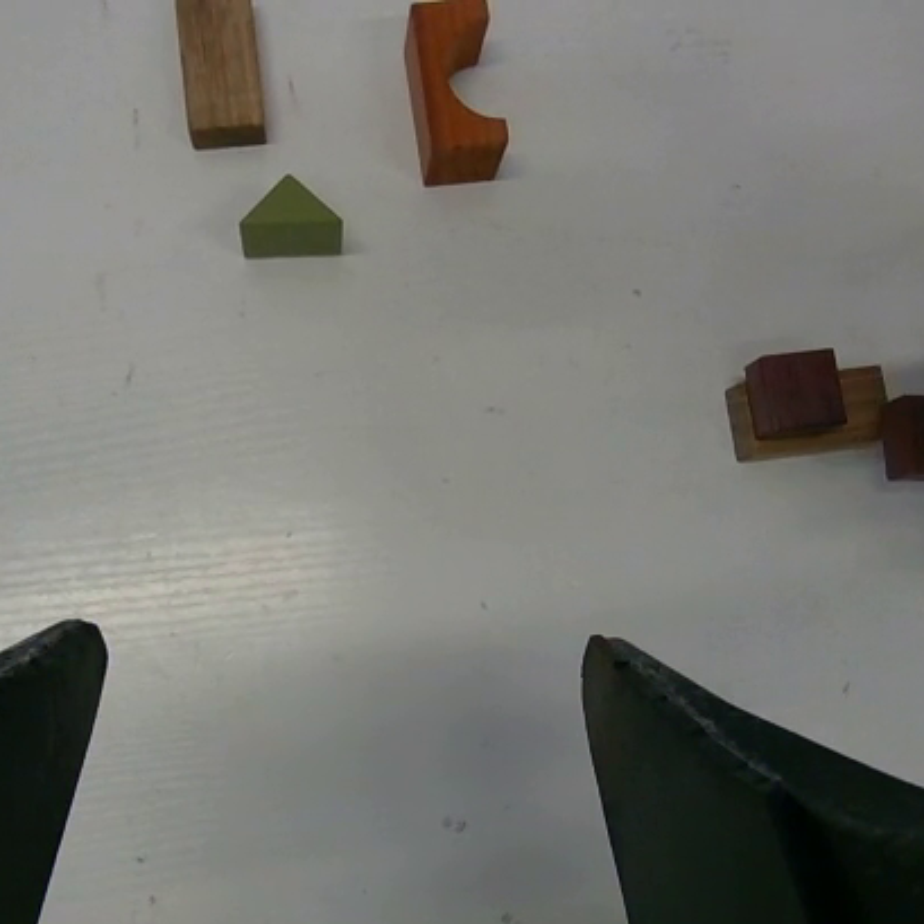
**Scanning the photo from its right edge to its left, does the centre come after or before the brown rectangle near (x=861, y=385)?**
after

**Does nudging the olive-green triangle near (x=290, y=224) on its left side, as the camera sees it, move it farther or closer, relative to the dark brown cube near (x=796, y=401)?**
closer

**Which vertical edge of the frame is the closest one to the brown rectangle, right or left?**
right

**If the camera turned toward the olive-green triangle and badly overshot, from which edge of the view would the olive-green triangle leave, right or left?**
right

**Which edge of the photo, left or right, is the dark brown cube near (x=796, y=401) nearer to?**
right

